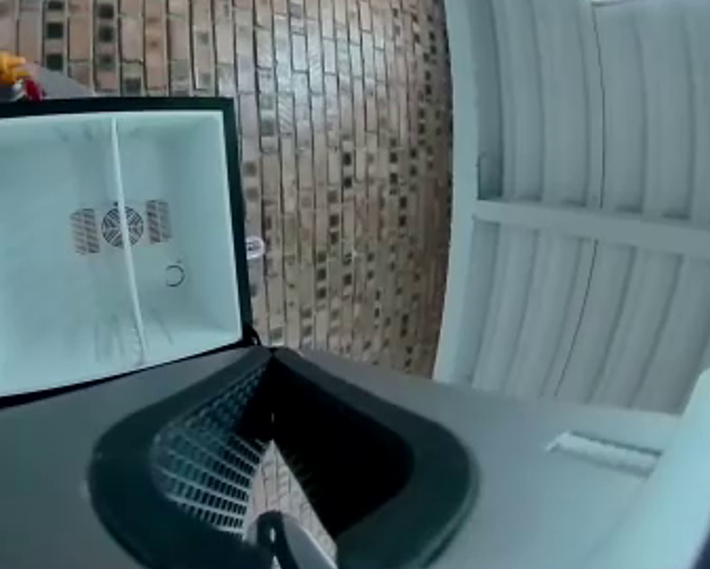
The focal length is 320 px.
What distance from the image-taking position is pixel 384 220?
122.2cm

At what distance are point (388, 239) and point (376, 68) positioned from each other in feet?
2.134

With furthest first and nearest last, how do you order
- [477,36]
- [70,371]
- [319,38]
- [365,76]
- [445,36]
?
[477,36] → [445,36] → [365,76] → [319,38] → [70,371]

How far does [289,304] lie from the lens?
1034 millimetres

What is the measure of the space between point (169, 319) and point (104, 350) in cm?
13.8

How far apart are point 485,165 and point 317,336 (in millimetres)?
1390

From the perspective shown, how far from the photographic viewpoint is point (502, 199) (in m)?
1.766

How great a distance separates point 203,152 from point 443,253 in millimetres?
1357

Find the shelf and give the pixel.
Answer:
(119, 237)

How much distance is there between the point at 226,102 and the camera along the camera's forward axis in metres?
0.384

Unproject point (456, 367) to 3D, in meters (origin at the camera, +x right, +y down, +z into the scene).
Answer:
(0.666, 0.555, 2.200)

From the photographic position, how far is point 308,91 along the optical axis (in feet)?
2.701

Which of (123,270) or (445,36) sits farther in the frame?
(445,36)

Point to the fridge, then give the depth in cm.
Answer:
(79, 245), 44.4 cm

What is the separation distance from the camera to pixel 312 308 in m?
1.111

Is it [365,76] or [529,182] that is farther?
[529,182]

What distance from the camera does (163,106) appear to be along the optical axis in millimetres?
323

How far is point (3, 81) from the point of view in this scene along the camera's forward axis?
206 mm

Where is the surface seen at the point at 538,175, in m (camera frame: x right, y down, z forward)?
(1.046, -0.540, 1.673)
